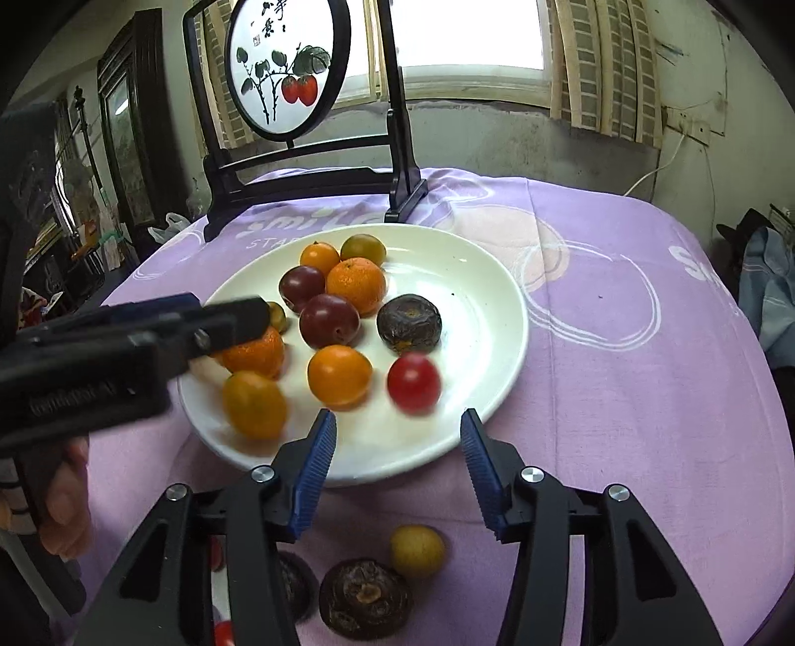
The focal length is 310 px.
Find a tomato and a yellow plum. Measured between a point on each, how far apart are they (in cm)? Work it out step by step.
Tomato: at (414, 383), depth ≈ 16.0 cm
Yellow plum: at (416, 550), depth ≈ 10.9 cm
Gap across the image ≈ 6.8 cm
Depth gap = 16.0 - 10.9 = 5.1 cm
Distance = sqrt(gap across the image^2 + depth gap^2) = sqrt(6.8^2 + 5.1^2) = 8.5 cm
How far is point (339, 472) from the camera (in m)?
0.12
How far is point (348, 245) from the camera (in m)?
0.26
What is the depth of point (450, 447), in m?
0.13
